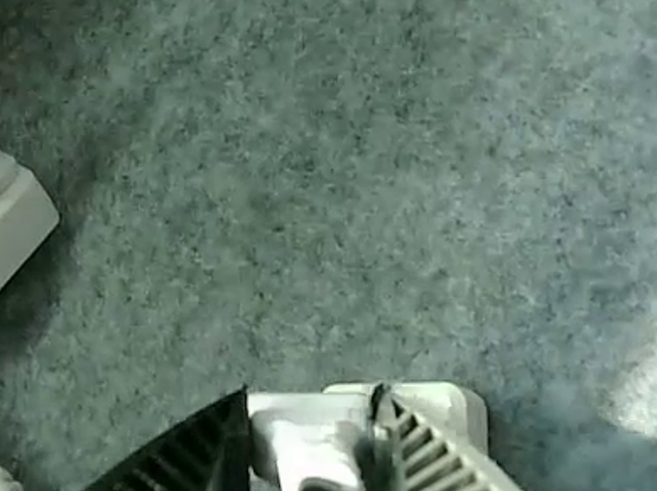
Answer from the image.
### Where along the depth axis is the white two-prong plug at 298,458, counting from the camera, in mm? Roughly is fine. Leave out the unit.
120

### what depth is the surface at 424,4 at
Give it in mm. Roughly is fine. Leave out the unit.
184

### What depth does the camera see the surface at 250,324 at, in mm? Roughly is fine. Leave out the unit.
177

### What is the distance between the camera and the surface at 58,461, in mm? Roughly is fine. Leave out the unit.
184

